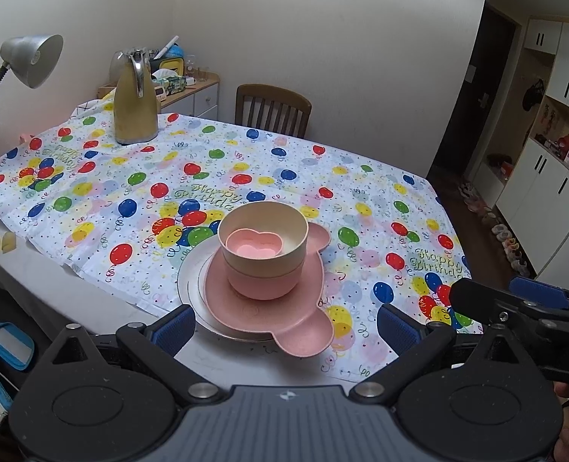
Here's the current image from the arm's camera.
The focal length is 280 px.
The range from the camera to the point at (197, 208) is 0.5m.
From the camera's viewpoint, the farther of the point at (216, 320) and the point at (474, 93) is the point at (474, 93).
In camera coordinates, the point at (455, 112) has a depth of 2.5m.
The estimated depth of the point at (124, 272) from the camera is 0.4m.
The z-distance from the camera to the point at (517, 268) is 1.8m.
